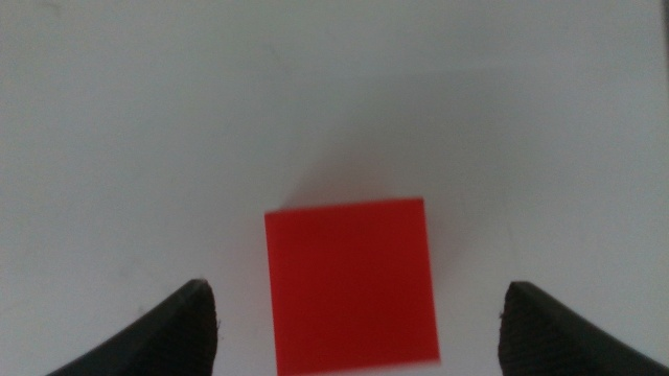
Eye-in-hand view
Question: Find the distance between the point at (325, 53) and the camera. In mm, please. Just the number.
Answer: 195

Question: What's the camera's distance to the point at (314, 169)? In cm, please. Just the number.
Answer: 19.2

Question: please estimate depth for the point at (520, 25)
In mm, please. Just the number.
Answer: 199

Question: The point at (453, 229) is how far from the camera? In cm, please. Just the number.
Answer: 19.3

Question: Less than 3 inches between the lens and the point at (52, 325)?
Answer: no

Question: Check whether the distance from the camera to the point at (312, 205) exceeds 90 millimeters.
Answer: yes

